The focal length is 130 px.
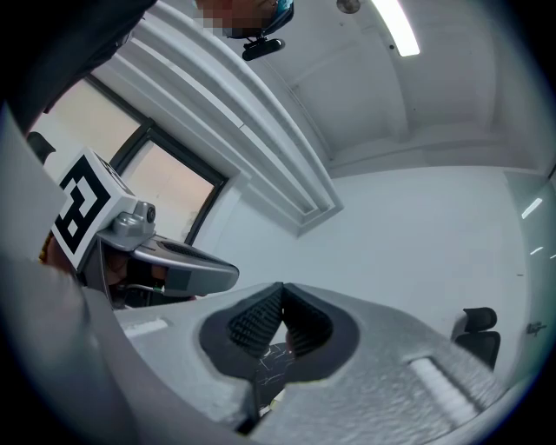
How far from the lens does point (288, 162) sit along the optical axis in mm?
1164

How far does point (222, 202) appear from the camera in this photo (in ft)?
3.361

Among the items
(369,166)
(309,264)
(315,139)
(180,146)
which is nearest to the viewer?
(180,146)

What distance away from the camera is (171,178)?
95.7 cm

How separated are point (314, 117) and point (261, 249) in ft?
7.127

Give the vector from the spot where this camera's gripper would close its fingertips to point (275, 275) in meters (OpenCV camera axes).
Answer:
(-0.047, 0.605, 1.345)

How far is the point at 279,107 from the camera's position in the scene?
2.360 feet

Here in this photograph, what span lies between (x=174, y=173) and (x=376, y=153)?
104.99 inches

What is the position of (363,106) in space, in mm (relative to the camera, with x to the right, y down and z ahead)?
(1245, -1677, 1418)

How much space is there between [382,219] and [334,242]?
56.6 centimetres

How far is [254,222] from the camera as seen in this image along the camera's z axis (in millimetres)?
1286

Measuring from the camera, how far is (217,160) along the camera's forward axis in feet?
3.445

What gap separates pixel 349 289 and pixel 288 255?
0.806 metres

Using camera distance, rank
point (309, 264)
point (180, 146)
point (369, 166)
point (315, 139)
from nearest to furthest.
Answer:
point (180, 146) → point (309, 264) → point (369, 166) → point (315, 139)

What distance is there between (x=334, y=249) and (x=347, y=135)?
1975mm

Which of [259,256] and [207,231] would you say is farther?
[259,256]

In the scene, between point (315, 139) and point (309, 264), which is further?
point (315, 139)

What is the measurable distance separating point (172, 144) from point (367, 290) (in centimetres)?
215.6

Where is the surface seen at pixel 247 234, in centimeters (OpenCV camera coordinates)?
(-31.7, 15.2, 122.4)

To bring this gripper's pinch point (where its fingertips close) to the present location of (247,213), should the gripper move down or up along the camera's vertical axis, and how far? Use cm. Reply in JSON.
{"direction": "up", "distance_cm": 10.0}

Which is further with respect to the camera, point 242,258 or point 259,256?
point 259,256

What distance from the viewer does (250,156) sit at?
119.8 centimetres

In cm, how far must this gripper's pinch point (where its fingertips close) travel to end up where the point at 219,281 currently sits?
6.0

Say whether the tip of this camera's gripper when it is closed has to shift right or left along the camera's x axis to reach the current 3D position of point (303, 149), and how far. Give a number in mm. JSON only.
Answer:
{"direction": "right", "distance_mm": 191}

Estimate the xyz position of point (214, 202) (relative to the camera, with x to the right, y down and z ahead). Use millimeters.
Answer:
(-622, -144, 1154)

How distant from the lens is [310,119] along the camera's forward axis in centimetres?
178.6

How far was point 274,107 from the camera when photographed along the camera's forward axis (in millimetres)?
713
